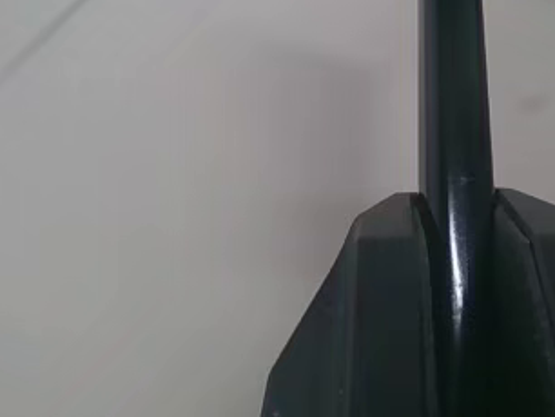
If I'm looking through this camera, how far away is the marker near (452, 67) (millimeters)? 99 millimeters
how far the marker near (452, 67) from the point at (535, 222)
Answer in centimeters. 3.1 centimeters
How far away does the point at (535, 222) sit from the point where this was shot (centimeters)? 7.8 centimeters
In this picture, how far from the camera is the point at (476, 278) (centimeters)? 8.3 centimeters
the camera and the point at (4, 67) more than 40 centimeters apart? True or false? false
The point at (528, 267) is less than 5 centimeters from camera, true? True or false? false
